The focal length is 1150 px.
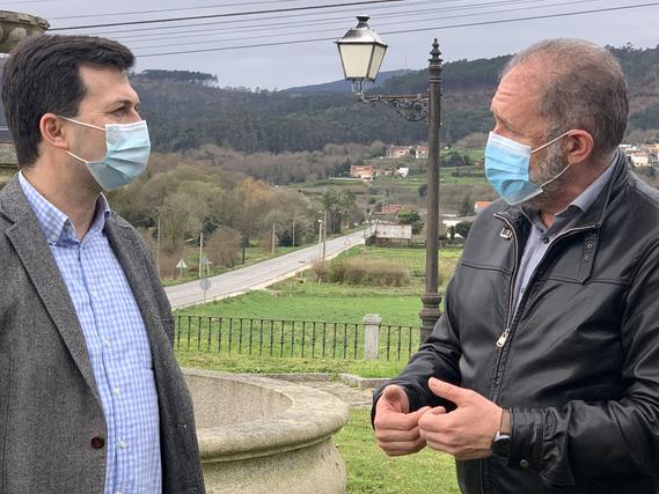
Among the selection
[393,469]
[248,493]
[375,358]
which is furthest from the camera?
[375,358]

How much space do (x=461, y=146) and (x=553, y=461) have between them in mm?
77184

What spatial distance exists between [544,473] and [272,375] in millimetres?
11432

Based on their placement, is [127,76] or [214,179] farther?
[214,179]

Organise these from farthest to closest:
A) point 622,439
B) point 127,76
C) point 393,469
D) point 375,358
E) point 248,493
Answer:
point 375,358, point 393,469, point 248,493, point 127,76, point 622,439

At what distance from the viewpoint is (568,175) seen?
9.81 feet

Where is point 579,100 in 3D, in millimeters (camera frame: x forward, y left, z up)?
(2925, -635, 374)

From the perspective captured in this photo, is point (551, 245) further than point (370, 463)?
No

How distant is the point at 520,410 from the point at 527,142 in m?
0.71

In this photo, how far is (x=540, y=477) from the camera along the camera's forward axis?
2807 millimetres

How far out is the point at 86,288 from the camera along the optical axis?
2927 millimetres

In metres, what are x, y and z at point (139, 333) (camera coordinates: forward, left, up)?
(2.99, 0.50, -0.23)

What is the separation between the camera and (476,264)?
321 centimetres

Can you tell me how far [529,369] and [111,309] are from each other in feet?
3.50

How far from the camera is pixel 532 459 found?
272 cm

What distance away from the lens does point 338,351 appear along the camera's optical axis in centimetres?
2599

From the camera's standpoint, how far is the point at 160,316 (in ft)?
10.3

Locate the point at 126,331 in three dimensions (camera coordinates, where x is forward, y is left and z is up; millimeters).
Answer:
(2948, 522, -218)

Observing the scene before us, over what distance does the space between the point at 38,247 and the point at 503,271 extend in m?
1.21

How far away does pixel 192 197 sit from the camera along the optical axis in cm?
6393

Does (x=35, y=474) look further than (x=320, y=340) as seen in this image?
No

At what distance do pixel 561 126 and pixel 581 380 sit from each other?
0.65 metres

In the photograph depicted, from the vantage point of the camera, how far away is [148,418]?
2944mm
